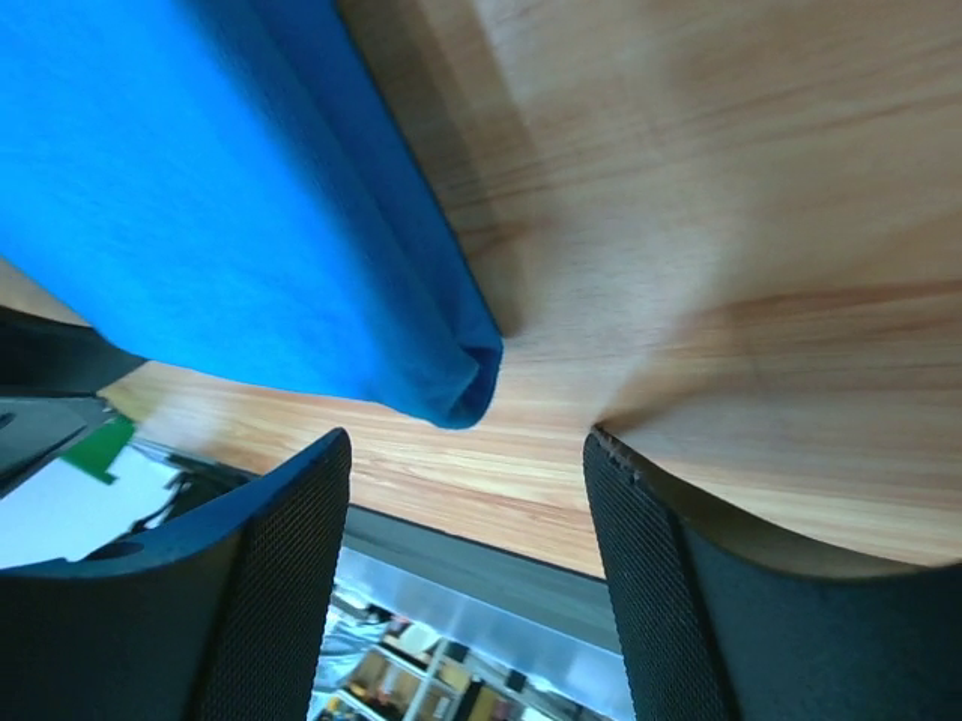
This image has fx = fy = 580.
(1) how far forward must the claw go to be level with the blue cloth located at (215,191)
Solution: about 9 mm
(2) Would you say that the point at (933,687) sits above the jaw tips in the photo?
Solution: no
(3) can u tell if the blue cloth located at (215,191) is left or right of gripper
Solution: left
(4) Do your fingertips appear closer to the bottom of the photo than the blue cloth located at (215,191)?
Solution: yes
